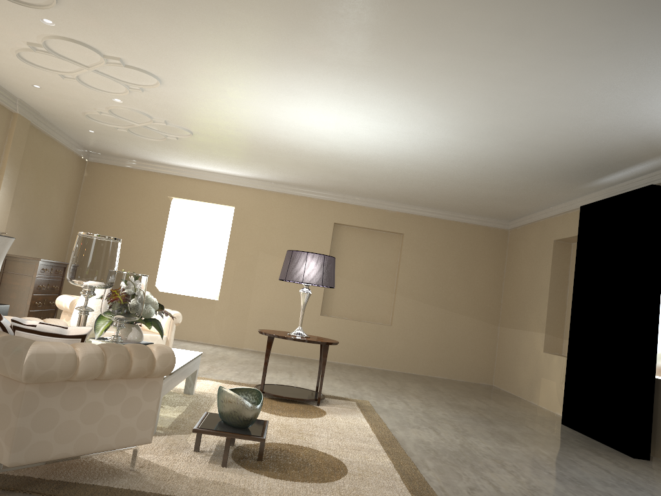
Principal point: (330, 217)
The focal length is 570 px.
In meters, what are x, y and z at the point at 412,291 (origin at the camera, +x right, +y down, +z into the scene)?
(1.18, 1.06, 8.19)

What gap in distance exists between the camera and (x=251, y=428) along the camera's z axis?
2.77 meters

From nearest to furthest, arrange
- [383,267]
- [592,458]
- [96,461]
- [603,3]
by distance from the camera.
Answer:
[96,461]
[603,3]
[592,458]
[383,267]

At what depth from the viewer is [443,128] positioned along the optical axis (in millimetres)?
4736

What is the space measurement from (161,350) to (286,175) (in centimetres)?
540

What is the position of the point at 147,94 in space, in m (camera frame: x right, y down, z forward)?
(-1.62, -1.08, 5.06)

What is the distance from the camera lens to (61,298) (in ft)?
15.5

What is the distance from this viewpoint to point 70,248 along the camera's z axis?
7941 mm

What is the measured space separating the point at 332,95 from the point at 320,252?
4061 mm

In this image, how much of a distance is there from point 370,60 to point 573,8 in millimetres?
1294

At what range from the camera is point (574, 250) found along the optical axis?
682 centimetres

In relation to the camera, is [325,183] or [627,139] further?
[325,183]

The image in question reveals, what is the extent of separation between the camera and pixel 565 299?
6.80 meters

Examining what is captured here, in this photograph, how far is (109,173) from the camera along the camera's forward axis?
8.12 m

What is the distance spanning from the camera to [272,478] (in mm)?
2555

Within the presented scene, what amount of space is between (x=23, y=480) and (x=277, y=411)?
208cm

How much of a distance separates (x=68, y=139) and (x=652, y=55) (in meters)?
6.63

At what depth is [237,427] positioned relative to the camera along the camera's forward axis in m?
2.73

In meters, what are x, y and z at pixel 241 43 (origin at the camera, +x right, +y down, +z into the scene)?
(-0.57, -1.12, 3.70)

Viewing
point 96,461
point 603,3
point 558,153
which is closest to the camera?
point 96,461

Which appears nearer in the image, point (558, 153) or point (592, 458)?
point (592, 458)

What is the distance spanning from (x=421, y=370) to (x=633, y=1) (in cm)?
628

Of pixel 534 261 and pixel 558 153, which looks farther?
pixel 534 261
